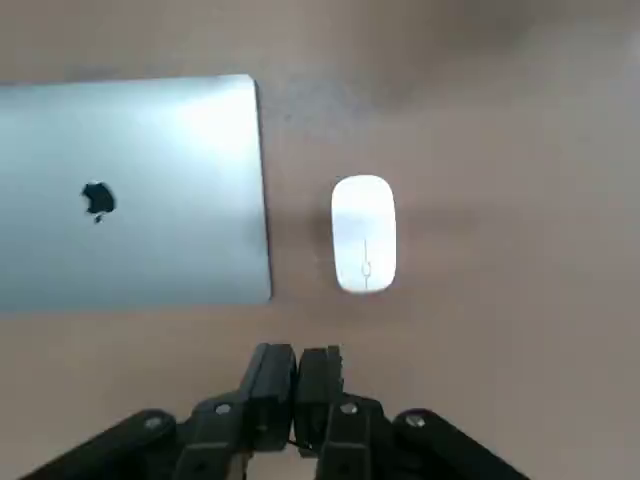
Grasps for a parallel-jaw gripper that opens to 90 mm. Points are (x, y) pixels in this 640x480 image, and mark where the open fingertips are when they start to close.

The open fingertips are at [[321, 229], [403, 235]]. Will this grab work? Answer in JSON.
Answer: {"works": true}

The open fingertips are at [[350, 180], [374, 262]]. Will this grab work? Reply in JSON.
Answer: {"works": false, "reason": "too_narrow"}

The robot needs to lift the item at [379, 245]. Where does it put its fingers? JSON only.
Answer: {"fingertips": [[321, 236], [404, 232]]}

